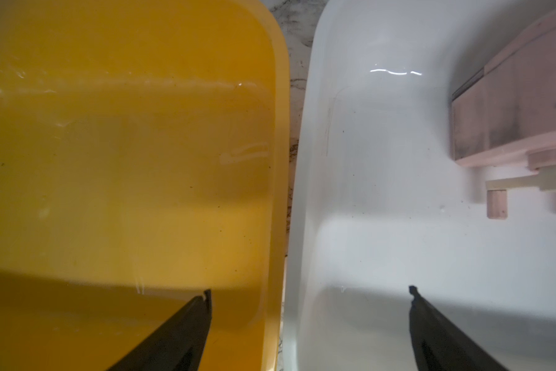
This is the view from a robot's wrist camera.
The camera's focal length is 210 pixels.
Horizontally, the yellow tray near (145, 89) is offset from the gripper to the left.
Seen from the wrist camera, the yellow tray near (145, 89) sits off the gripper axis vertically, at 7.8 centimeters up.
